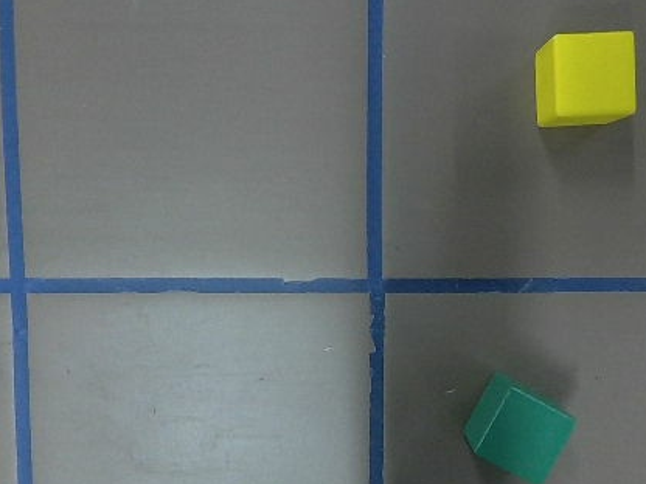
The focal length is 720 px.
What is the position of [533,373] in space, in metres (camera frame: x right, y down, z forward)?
(0.146, 0.091, 0.487)

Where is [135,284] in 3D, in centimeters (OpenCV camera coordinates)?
(-12.5, 2.9, 49.4)

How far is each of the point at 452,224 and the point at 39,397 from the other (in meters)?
0.304

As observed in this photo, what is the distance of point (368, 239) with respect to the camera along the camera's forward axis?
48.8cm

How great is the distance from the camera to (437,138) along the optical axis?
48.4 cm

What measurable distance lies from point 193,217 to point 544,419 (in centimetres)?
26.4

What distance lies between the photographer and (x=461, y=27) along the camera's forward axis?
481 mm

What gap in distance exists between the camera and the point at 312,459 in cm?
49.4

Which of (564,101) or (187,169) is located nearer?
(564,101)

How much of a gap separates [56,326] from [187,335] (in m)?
0.087

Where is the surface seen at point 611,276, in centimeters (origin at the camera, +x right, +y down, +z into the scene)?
(19.8, 2.4, 48.3)

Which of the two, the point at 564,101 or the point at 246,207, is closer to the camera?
the point at 564,101

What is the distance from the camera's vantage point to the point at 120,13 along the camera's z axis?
0.489 metres

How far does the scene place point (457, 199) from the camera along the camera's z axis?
0.485 m

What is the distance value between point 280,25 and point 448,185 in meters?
0.153

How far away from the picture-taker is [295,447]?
19.46 inches

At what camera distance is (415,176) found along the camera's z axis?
0.486 metres

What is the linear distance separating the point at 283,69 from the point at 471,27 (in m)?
0.128

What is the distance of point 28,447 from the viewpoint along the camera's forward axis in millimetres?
500

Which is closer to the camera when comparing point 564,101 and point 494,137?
point 564,101

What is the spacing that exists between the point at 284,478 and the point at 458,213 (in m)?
0.219
